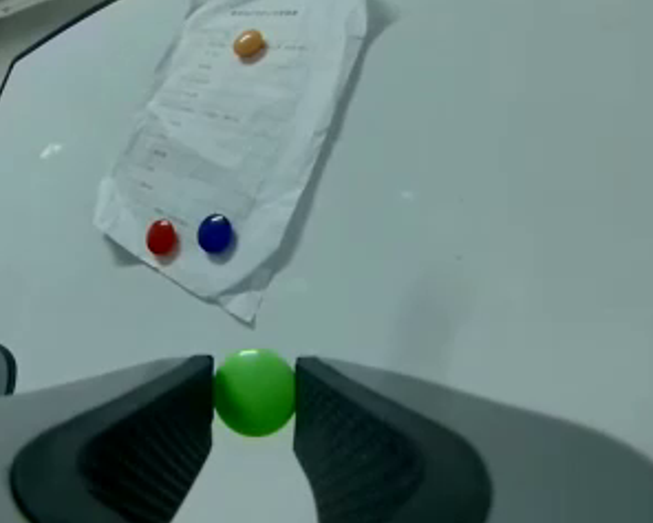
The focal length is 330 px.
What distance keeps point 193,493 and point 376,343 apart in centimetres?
18.0

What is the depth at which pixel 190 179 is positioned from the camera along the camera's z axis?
0.255 m

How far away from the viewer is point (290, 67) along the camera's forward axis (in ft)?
0.799

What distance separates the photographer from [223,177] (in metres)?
0.247

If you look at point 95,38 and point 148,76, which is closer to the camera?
point 148,76

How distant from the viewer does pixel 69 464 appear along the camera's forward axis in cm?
4.2

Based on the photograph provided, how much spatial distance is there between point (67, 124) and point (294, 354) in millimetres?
404

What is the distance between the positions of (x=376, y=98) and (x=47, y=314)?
38.8cm

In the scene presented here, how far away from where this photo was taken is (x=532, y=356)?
7.16 inches

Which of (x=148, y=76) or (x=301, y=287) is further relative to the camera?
(x=148, y=76)

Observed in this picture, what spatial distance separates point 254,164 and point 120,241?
13.9cm

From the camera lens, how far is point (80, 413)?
59 mm

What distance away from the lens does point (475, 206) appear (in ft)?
0.651

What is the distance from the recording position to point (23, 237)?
1.043 ft

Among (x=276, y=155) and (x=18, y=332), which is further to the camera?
(x=18, y=332)

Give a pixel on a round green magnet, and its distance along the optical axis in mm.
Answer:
(254, 389), 119 mm

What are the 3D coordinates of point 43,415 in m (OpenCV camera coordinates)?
(-0.057, 0.036, 0.053)

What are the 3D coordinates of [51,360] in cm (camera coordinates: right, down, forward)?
(-27.9, 11.8, 27.6)
